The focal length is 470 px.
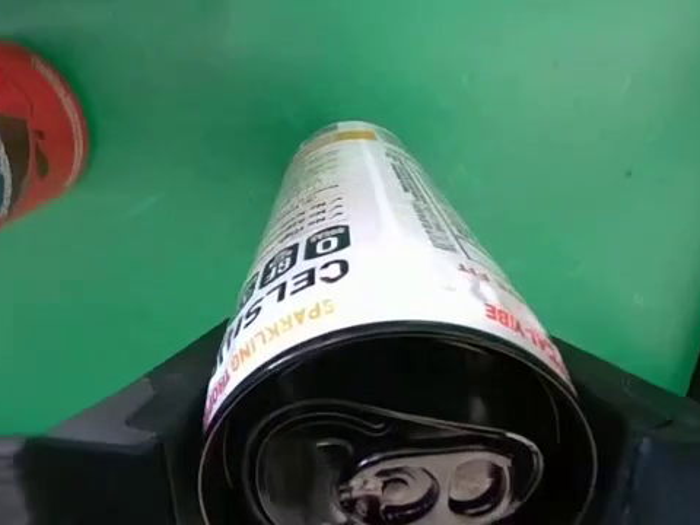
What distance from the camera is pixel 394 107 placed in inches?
7.72

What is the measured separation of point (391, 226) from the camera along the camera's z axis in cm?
8.9

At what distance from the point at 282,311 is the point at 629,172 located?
0.200 meters

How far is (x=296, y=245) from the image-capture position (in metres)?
0.090

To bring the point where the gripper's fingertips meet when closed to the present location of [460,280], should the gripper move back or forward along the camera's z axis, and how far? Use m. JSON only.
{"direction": "back", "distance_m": 0.035}

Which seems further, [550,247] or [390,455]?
[550,247]

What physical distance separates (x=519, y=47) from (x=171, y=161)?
0.151 metres

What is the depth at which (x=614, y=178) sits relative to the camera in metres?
0.213

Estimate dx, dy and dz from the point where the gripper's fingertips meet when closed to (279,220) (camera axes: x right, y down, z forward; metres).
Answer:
(-0.025, -0.029, 0.005)

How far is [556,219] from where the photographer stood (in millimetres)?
220

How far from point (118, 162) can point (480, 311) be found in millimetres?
185

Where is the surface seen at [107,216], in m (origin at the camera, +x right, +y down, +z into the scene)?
(-0.110, -0.021, 0.211)

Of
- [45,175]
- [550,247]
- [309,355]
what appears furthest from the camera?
[550,247]

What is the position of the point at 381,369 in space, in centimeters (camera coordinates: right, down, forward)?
(0.4, 1.5, 6.5)

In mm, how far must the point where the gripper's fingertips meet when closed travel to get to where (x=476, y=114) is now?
128

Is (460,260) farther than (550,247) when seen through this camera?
No

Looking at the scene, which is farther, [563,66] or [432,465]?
[563,66]

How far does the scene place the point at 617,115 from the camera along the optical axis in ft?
0.661

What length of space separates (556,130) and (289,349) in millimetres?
182

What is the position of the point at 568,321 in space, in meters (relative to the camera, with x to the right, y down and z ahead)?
(0.111, 0.030, 0.243)

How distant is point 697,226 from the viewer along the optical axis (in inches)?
8.81

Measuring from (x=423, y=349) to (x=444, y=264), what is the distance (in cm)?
1.8

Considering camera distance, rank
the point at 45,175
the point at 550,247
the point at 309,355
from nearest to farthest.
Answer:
the point at 309,355 < the point at 45,175 < the point at 550,247

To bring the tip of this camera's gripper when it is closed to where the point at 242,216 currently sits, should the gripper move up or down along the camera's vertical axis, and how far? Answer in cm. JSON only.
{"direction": "up", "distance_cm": 4.0}

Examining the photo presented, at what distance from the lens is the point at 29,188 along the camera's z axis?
15.8 cm

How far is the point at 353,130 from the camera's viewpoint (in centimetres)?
18.5

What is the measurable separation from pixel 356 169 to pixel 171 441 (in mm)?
86
